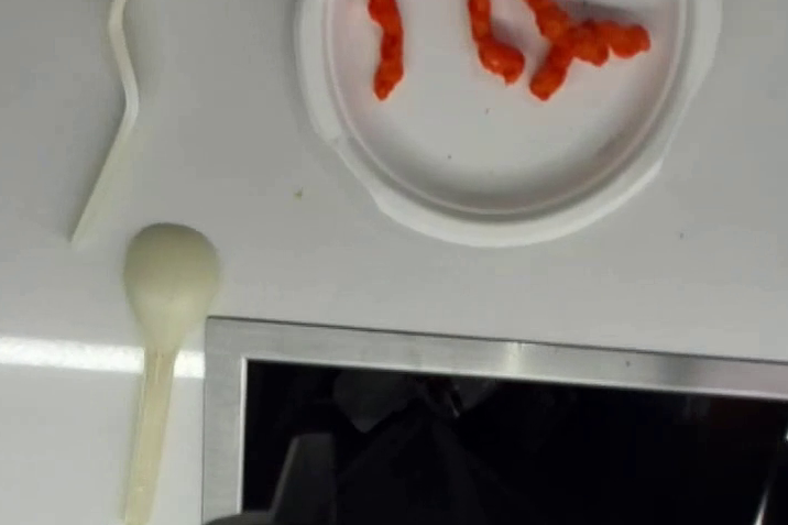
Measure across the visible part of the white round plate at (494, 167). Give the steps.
Real size ≈ 14.4 cm
Edge pixels: (309, 115), (682, 115)
Size in the image = 682 - 309 = 373 px
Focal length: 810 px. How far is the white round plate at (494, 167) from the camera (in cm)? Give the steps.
Distance = focal length × real size / size in the image = 810 × 14.4 / 373 = 31.3 cm
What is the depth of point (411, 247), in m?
0.33
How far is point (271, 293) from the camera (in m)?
0.34
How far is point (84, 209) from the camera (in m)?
0.32
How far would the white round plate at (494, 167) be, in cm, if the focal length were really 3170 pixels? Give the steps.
Distance = focal length × real size / size in the image = 3170 × 14.4 / 373 = 122.4 cm
